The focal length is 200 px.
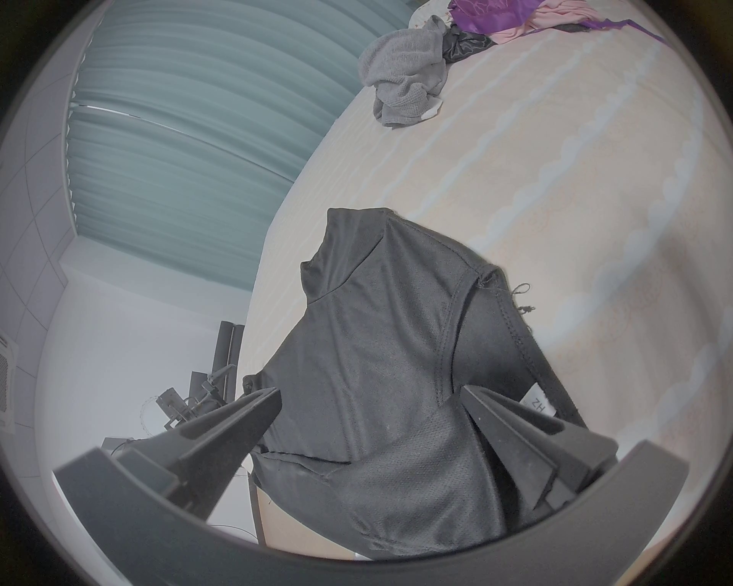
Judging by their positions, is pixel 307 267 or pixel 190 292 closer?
pixel 307 267

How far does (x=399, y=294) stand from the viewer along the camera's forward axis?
0.552 ft

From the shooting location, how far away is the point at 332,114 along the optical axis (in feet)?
3.28

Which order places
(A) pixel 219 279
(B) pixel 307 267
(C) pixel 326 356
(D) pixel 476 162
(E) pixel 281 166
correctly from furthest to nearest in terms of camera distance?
(A) pixel 219 279
(E) pixel 281 166
(B) pixel 307 267
(C) pixel 326 356
(D) pixel 476 162

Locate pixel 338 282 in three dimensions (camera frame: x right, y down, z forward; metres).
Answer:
(-0.035, -0.014, 0.251)

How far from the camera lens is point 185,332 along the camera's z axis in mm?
1693

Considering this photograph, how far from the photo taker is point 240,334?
6.739ft

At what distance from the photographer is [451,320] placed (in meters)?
0.13

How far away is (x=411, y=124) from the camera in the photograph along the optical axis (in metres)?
0.24

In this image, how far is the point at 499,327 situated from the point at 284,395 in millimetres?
304

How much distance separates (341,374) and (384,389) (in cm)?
5.7

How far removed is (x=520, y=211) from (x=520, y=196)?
0.01 metres

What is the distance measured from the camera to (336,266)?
0.880 feet

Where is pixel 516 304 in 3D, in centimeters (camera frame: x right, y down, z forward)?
(9.1, 0.7, 10.2)

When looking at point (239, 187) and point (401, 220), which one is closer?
point (401, 220)

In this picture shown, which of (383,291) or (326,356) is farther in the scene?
(326,356)

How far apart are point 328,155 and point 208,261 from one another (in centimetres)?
205.0

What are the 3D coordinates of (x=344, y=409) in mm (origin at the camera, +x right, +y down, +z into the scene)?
(-21, 111, 172)

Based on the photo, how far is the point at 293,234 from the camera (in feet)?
1.89

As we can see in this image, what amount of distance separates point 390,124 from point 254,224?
5.880 feet

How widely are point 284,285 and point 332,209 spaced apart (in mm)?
254

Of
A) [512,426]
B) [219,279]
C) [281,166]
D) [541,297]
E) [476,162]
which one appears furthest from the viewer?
[219,279]

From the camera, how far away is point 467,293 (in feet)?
0.40
